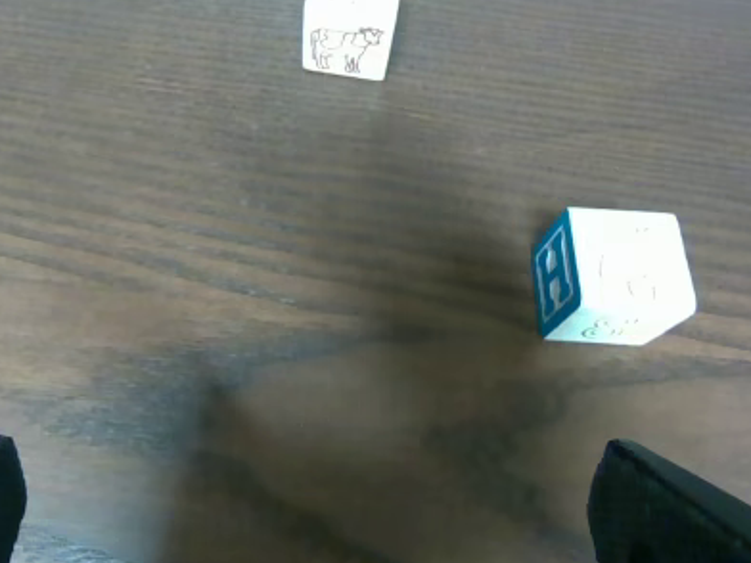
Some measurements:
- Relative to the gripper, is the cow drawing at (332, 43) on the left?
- No.
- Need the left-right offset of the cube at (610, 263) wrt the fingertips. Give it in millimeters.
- Right: 83 millimeters.
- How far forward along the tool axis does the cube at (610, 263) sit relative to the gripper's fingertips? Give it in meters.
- 0.077 meters.
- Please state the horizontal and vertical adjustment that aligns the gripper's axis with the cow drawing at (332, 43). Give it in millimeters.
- Right: 11 millimeters and up: 43 millimeters.
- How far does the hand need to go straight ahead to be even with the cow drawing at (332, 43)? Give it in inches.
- 6.0 inches.
